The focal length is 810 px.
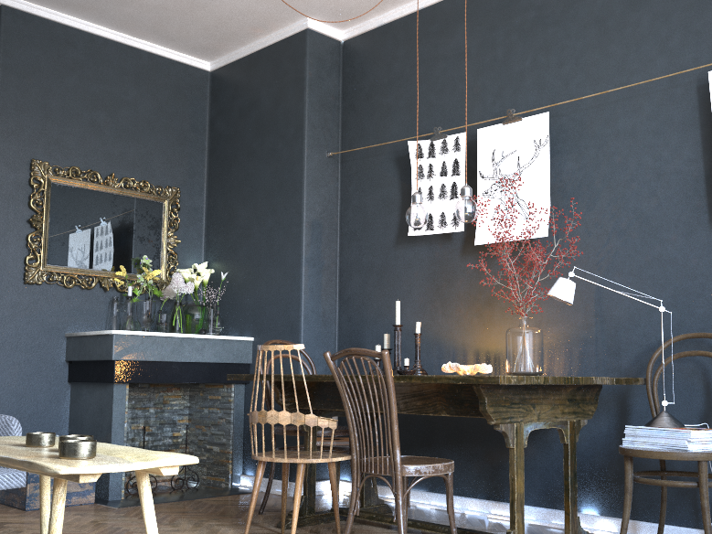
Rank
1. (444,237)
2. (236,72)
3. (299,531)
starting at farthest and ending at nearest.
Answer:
(236,72)
(444,237)
(299,531)

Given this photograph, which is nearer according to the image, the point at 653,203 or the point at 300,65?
the point at 653,203

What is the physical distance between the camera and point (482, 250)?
4.44m

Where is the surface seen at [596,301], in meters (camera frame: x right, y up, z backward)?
(1.17, -0.17, -3.90)

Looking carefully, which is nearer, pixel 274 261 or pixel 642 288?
pixel 642 288

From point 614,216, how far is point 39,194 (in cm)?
339

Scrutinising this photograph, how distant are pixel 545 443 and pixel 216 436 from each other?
2301 millimetres

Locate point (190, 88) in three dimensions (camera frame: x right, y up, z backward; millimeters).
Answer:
(-1193, 1289, -5917)

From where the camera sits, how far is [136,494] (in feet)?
16.0

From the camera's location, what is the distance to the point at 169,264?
18.6 ft

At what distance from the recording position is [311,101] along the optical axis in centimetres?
523

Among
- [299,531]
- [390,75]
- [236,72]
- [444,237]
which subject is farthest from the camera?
[236,72]

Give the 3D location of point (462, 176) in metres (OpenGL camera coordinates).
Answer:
(0.59, 0.50, -4.47)

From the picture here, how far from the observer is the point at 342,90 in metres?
5.42

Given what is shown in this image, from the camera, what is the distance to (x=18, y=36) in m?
5.07

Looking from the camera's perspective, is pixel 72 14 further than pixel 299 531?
Yes

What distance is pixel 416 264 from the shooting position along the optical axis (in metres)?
4.78

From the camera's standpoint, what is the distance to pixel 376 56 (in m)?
5.21

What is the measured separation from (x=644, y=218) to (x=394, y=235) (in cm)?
161

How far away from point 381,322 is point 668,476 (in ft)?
6.37

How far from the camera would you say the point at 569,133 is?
13.5ft

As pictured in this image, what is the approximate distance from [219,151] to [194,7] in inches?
42.1

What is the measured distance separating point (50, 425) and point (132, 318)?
0.81m
